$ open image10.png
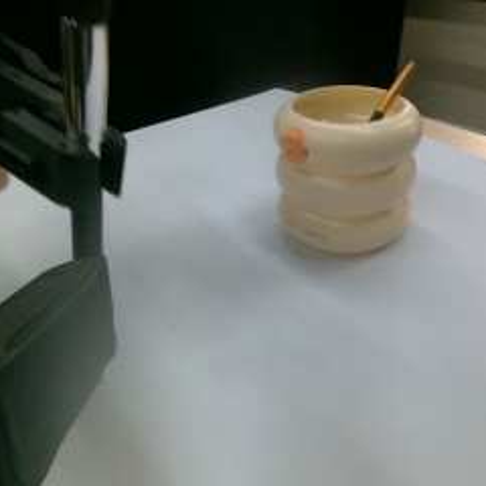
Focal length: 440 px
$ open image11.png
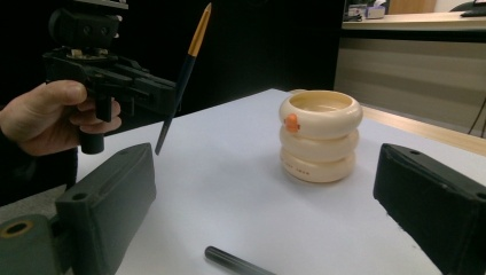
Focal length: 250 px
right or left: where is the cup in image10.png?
right
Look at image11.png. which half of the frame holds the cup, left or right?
right
